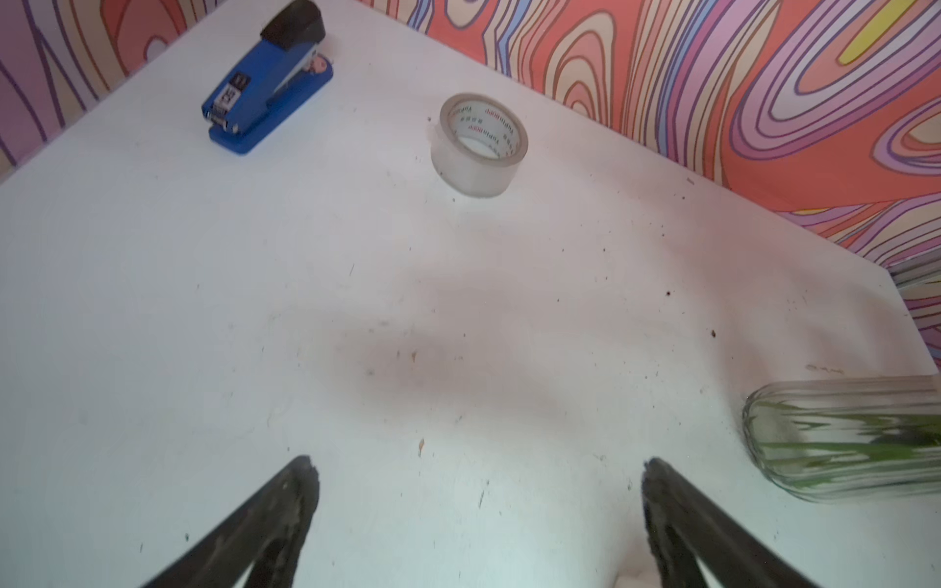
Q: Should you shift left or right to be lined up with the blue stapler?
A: Left, as far as I can tell.
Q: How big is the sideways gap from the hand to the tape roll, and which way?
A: Roughly 0.3 cm to the left.
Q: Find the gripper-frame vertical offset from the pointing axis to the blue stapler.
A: Shift 11.1 cm up to line up.
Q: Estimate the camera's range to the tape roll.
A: It's 31.7 cm away.
